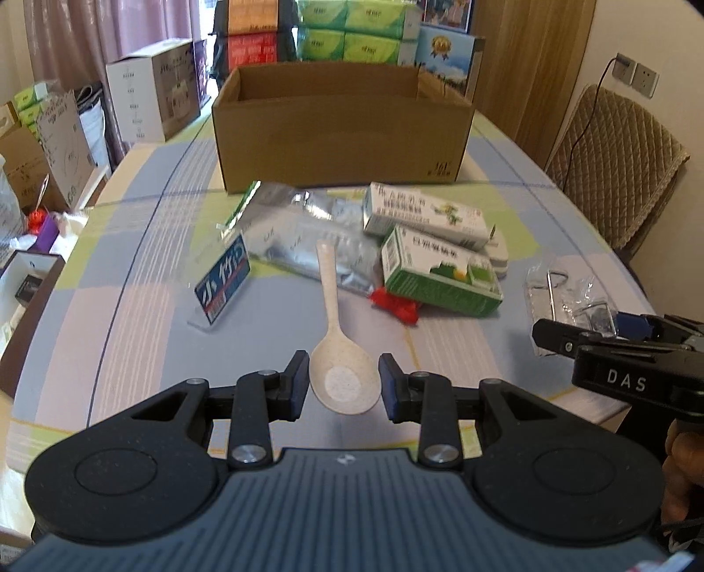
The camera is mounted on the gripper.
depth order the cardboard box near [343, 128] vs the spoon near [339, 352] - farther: cardboard box
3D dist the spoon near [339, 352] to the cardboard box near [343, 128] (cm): 30.4
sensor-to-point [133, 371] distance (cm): 23.8
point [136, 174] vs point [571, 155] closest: point [136, 174]
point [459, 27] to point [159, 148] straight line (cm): 68.9
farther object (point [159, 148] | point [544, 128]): point [544, 128]
